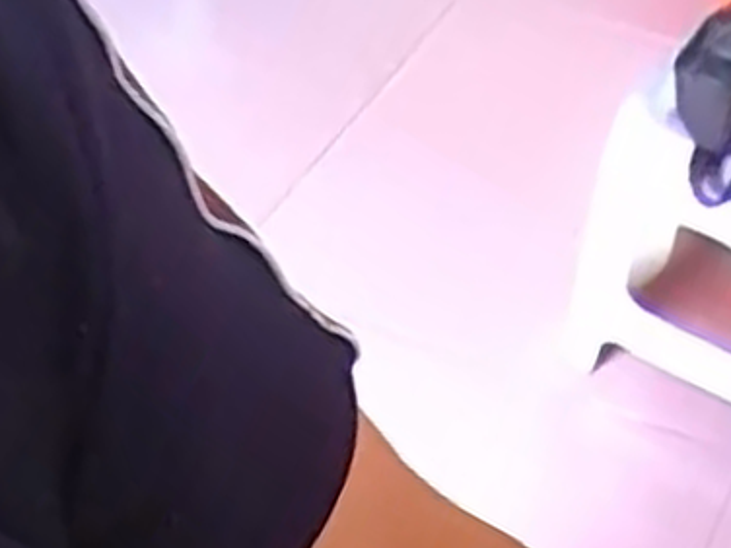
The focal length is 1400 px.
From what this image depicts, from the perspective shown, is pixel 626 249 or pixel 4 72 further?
pixel 626 249

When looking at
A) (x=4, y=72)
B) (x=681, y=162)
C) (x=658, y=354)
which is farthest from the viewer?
(x=658, y=354)

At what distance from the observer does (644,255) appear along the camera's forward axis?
4.306 ft

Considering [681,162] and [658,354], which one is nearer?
[681,162]

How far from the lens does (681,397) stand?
53.18 inches

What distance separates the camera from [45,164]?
22.5 centimetres

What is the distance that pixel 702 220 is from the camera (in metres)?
1.219

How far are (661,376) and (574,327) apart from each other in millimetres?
108

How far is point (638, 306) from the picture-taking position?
1347mm

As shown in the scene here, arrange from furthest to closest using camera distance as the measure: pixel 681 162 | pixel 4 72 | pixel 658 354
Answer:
pixel 658 354
pixel 681 162
pixel 4 72

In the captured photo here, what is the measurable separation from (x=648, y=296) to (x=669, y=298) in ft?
0.077

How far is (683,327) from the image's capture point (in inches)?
51.64

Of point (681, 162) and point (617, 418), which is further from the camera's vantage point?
point (617, 418)

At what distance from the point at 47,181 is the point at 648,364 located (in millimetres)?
1190

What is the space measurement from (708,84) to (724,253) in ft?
0.527

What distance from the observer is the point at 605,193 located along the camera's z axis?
4.334 ft

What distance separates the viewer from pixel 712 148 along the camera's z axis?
46.27 inches

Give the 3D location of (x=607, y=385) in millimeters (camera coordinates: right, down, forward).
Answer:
(245, 114, 1407)

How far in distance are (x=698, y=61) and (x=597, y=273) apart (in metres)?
0.285

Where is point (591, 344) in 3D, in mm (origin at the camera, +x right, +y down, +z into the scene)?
(230, 72, 1411)

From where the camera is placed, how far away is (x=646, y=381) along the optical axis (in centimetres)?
138.0

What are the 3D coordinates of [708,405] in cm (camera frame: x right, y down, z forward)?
(33.0, 12.7, 132.9)

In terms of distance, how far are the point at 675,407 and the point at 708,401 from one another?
45mm
